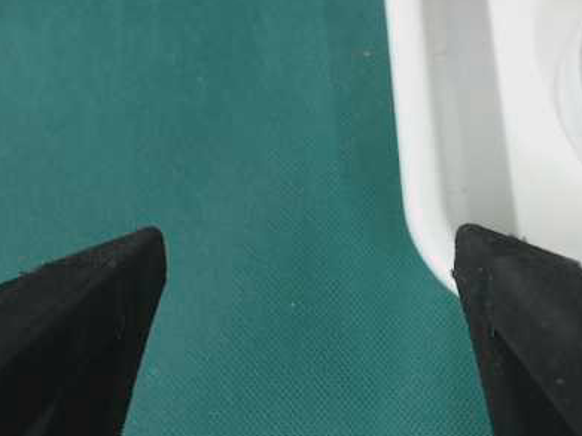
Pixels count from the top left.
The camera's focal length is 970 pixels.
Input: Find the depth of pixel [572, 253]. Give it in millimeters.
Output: 281
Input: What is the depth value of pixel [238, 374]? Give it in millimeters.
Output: 266
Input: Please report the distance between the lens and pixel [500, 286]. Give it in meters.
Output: 0.131
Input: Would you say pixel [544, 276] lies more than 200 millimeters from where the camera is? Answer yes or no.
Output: No.
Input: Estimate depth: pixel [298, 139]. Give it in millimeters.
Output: 288
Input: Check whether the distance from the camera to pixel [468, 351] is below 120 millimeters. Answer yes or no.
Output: No.
